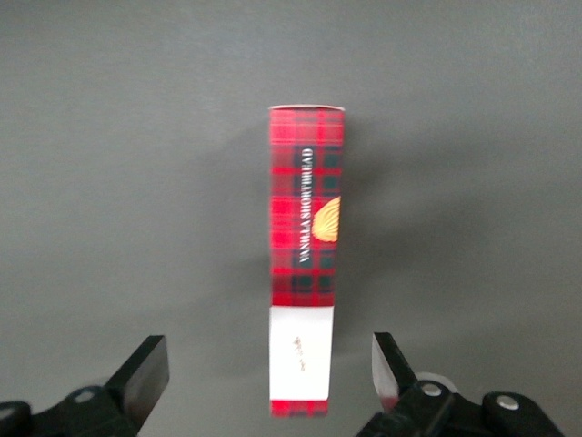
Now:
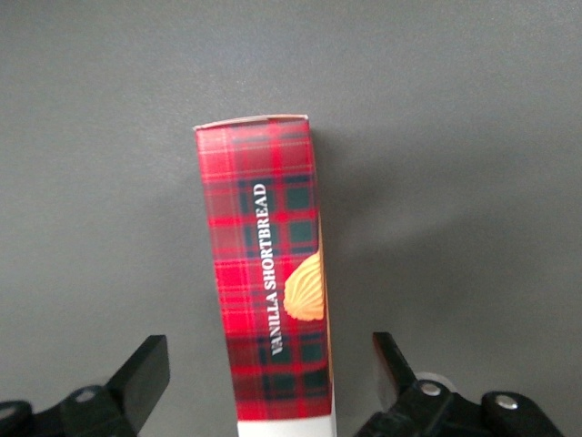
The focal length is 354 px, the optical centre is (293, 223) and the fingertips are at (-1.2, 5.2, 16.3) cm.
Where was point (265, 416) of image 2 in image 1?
[290, 303]
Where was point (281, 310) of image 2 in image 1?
[311, 232]
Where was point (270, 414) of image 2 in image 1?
[294, 302]
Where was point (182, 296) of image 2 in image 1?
[217, 231]
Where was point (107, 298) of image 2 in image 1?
[156, 227]
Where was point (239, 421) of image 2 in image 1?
[273, 306]
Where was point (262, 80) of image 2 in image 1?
[299, 70]
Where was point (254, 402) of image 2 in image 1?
[284, 293]
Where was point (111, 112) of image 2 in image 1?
[177, 81]
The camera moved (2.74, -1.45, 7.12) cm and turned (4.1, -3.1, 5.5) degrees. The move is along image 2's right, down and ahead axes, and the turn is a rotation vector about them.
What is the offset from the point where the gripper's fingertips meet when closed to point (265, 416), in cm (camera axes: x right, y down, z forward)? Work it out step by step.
Match in image 1: (290, 303)
Lens distortion: small
Corrected for the turn = (290, 303) rotated by (-4.1, 3.1, -5.5) degrees = (318, 329)
Parallax in y = 329 - 416 = -87 px
Pixels from centre = 329 - 223 = 106 px
Depth = (focal length * move down - pixels from centre * move ahead) / parallax = (354 * (-1.45) - 106 * 7.12) / (-87) = (-513.3 - 754.72) / (-87) = -1268.02 / (-87) = 14.6 cm
Right of the camera = (x - centre x) * depth / focal length = (265 - 293) * 14.6 / 354 = -1.2 cm
Down from the camera = (y - centre y) * depth / focal length = (416 - 223) * 14.6 / 354 = 8.0 cm
From the fingertips = (right, down, depth) - fingertips = (-1.2, 8.0, 14.6) - (-1.2, 5.2, 16.3) = (0.0, 2.8, -1.7) cm
Between the fingers? no
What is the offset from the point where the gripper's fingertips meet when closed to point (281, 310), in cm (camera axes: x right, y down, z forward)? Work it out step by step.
Match in image 1: (311, 232)
Lens distortion: small
Corrected for the turn = (311, 232) rotated by (-4.1, 3.1, -5.5) degrees = (332, 255)
Parallax in y = 255 - 310 = -55 px
Pixels from centre = 255 - 223 = 32 px
Depth = (focal length * move down - pixels from centre * move ahead) / parallax = (354 * (-1.45) - 32 * 7.12) / (-55) = (-513.3 - 227.84) / (-55) = -741.14 / (-55) = 13.5 cm
Right of the camera = (x - centre x) * depth / focal length = (281 - 293) * 13.5 / 354 = -0.5 cm
Down from the camera = (y - centre y) * depth / focal length = (310 - 223) * 13.5 / 354 = 3.3 cm
From the fingertips = (right, down, depth) - fingertips = (-0.5, 3.3, 13.5) - (-1.2, 5.2, 16.3) = (0.7, -1.9, -2.8) cm
Between the fingers? no
